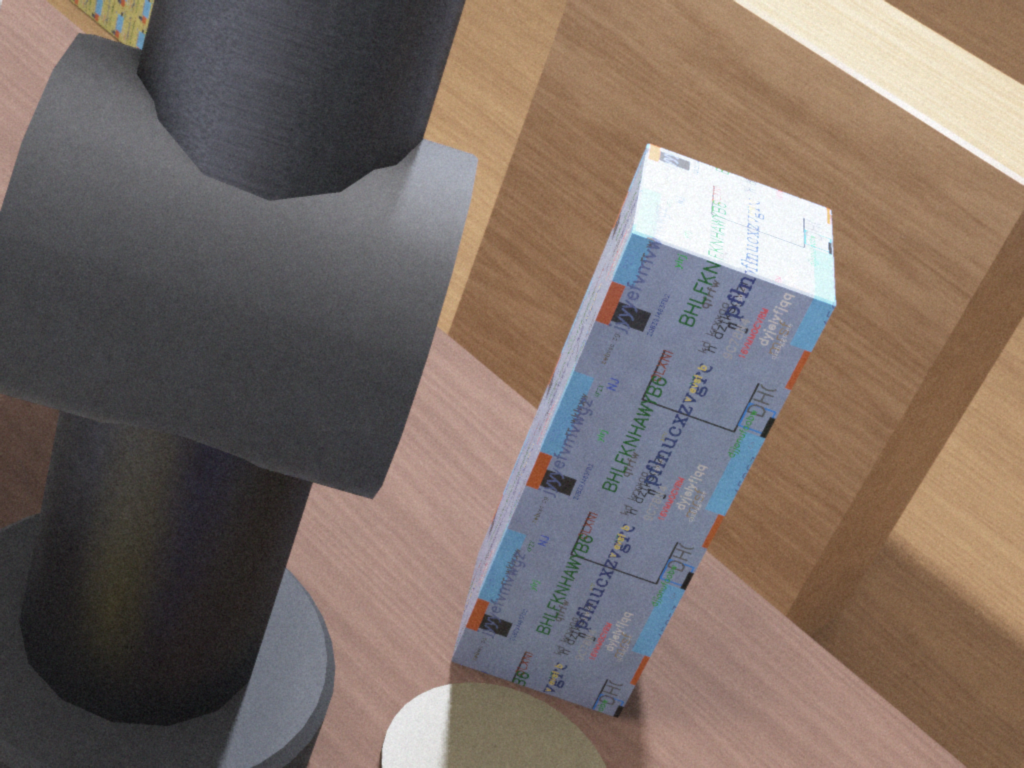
(1) the depth at the box at (647,427)?
Solution: The camera is 0.552 m from the box at (647,427).
(2) Now find how far the box at (647,427) is from point (813,525).
Solution: Roughly 1.253 m in a straight line.
(3) How much more distant than point (269,520) is point (475,287)?
Solution: It's 1.524 m farther away.
(4) Does point (456,687) lie beyond 1 m of the camera? Answer yes or no.
Solution: no
